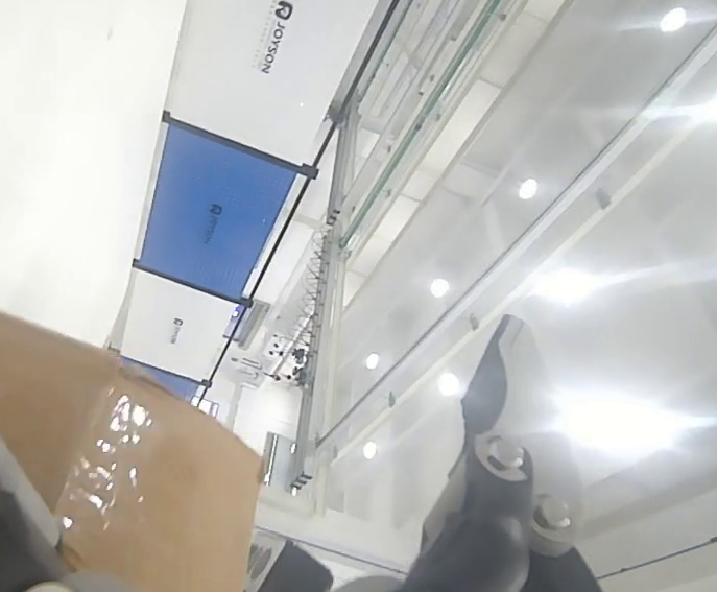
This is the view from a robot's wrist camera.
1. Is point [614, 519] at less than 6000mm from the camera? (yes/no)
yes
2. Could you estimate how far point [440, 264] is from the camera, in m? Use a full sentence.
The depth of point [440, 264] is 6.020m.
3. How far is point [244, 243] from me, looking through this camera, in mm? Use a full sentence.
Point [244, 243] appears at a camera distance of 3564mm.
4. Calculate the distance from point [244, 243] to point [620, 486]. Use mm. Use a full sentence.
The 3D distance between point [244, 243] and point [620, 486] comes to 3876mm.
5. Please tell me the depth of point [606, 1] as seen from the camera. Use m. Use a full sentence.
The range from the camera to point [606, 1] is 4.735m.
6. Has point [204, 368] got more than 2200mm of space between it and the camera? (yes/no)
yes
